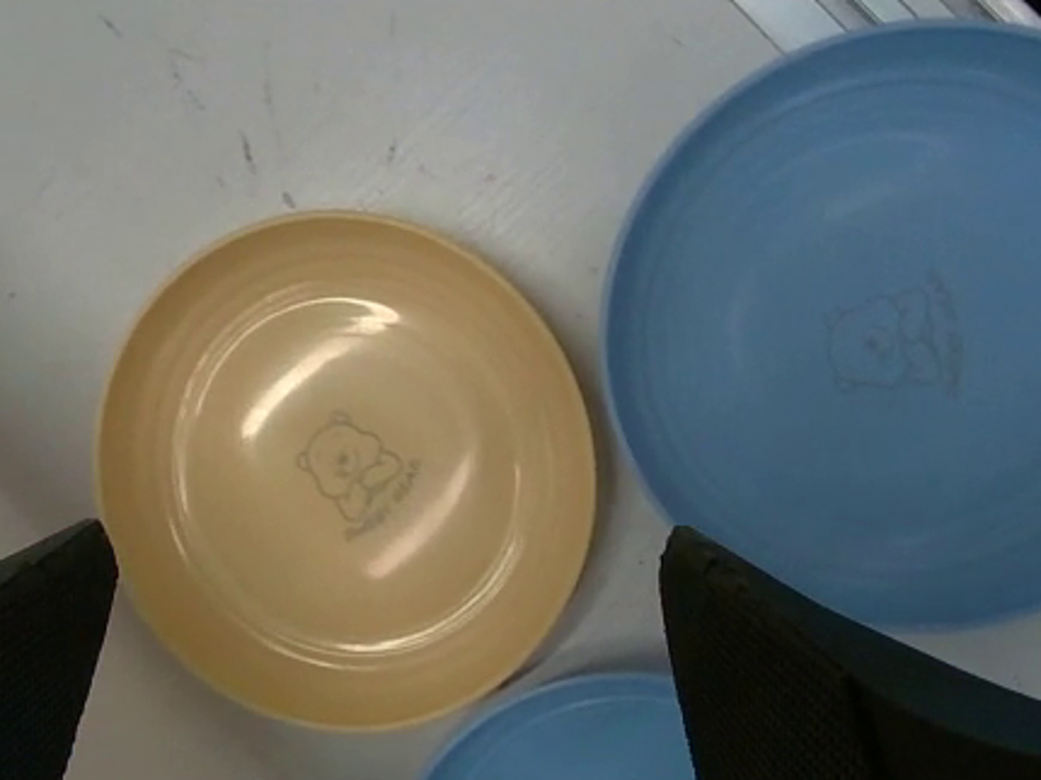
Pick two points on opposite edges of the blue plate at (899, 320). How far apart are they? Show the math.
Physical size ≈ 19.6 cm
Edges: (900, 27), (900, 626)
Size in the image = 626 − 27 = 599 px
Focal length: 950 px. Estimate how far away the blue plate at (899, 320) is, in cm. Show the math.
Distance = focal length × physical size / size in the image = 950 × 19.6 / 599 = 31.1 cm
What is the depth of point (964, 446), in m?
0.326
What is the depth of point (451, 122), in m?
0.359
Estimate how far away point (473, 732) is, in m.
0.356
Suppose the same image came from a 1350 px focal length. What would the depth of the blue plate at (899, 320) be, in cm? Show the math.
Distance = focal length × physical size / size in the image = 1350 × 19.6 / 599 = 44.2 cm
